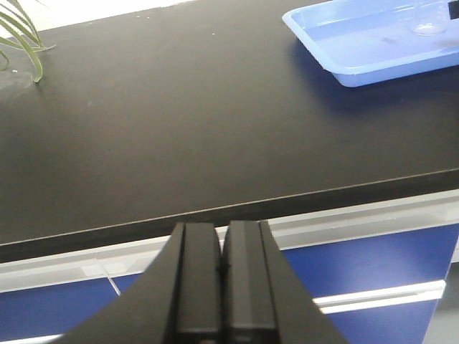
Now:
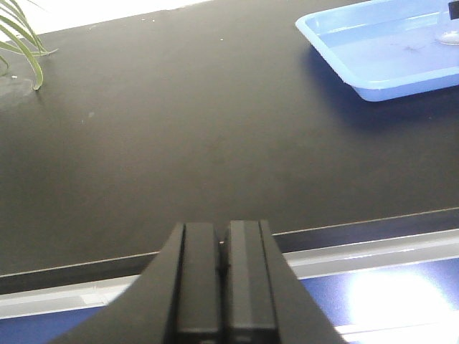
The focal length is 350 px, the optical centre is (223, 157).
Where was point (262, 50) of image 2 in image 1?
[251, 43]
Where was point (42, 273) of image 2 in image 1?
[48, 240]
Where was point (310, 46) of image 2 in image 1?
[295, 39]
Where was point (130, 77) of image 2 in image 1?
[126, 70]
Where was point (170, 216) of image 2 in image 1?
[164, 189]
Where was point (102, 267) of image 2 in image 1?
[102, 234]
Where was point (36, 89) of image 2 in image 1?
[36, 82]
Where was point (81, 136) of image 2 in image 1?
[80, 123]
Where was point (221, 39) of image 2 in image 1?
[213, 34]
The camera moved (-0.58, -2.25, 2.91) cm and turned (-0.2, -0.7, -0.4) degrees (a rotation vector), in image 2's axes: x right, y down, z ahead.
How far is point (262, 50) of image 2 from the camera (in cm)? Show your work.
Same point in image 1: (251, 43)
Lens distortion: small
Without the rotation = (251, 43) rotated by (0.2, 0.7, 0.4) degrees = (256, 42)
Parallax in y = 42 − 50 = -8 px, too small to triangulate
Estimated depth ≈ 53.5 cm
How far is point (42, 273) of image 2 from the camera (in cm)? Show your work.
Same point in image 1: (48, 240)
Lens distortion: small
Without the rotation = (48, 240) rotated by (0.2, 0.7, 0.4) degrees = (53, 237)
Parallax in y = 237 − 273 = -36 px
Pixels from centre = 237 − 157 = 80 px
Depth = (focal length × move down − pixels from centre × move ahead) ÷ parallax = (350 × (-2.25) − 80 × 2.91) ÷ (-36) = (-787.5 − 232.8) ÷ (-36) = -1020.3 ÷ (-36) = 28.3 cm
